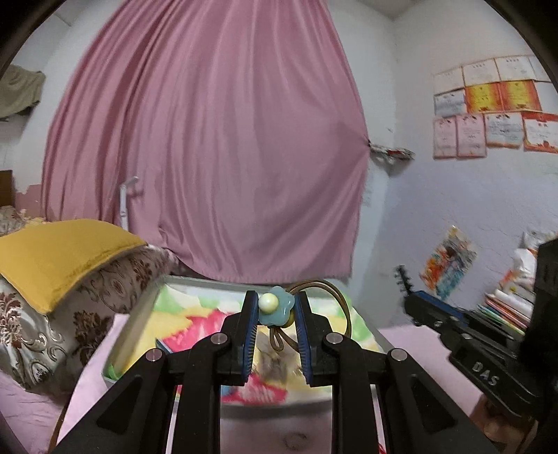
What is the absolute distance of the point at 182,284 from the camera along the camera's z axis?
35.9cm

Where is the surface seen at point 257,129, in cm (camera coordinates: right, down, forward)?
(-10.8, -66.6, 112.9)

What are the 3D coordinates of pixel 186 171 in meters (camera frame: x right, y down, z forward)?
(-0.535, -0.428, 1.154)

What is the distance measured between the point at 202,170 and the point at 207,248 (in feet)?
1.599

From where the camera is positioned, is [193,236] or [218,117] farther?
[193,236]

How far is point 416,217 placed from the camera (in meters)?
1.138

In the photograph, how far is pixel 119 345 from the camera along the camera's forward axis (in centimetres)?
16.8

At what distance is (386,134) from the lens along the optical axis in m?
1.321

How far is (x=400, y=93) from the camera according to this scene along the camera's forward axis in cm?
118.9

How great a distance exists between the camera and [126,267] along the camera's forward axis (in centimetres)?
62.1

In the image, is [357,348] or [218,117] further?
[218,117]

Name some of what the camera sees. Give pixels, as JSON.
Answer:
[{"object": "ring", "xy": [295, 441]}, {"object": "hair tie", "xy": [277, 308]}]

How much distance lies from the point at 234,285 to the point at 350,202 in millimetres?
1193

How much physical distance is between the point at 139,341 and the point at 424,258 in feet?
4.370

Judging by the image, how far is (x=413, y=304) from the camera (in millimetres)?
141

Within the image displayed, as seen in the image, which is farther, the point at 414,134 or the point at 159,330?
the point at 414,134

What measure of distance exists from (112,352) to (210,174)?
1.186 metres

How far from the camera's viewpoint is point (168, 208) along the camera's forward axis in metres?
1.193
